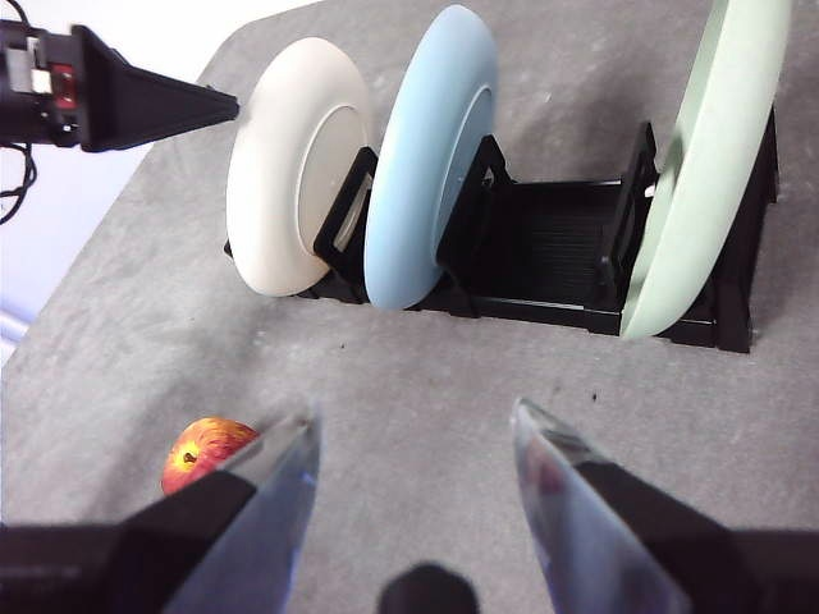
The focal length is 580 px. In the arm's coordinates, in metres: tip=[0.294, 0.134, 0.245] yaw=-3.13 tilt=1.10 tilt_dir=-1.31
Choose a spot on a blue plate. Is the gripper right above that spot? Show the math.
Blue plate: pixel (442, 115)
Spot straight below the gripper: (614, 612)
Offset right in the image ≈ -0.014 m
Offset up in the image ≈ 0.202 m
Image right, in the arm's axes = (cos(yaw), sin(yaw)) = (cos(-3.13), sin(-3.13)) = (-1.000, -0.012)
Image up, in the arm's axes = (-sin(yaw), cos(yaw)) = (0.012, -1.000)
Move = offset right × image right + offset up × image up = -0.014 × (-1.000, -0.012) + 0.202 × (0.012, -1.000) = (0.016, -0.202) m
New position = tip + move = (0.294, 0.134) + (0.016, -0.202) = (0.310, -0.068) m
Length of the move = √(0.016² + (-0.202)²) = 0.203 m
Lined up (within 0.02 m)? 0.203 ≥ 0.02, so no
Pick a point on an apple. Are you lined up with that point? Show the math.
Apple: pixel (211, 440)
Spot straight below the gripper: (614, 612)
Offset right in the image ≈ -0.250 m
Offset up in the image ≈ 0.119 m
Image right, in the arm's axes = (cos(yaw), sin(yaw)) = (cos(-3.13), sin(-3.13)) = (-1.000, -0.012)
Image up, in the arm's axes = (-sin(yaw), cos(yaw)) = (0.012, -1.000)
Move = offset right × image right + offset up × image up = -0.250 × (-1.000, -0.012) + 0.119 × (0.012, -1.000) = (0.251, -0.116) m
New position = tip + move = (0.294, 0.134) + (0.251, -0.116) = (0.545, 0.018) m
Length of the move = √(0.251² + (-0.116)²) = 0.277 m
Lined up (within 0.02 m)? 0.277 ≥ 0.02, so no
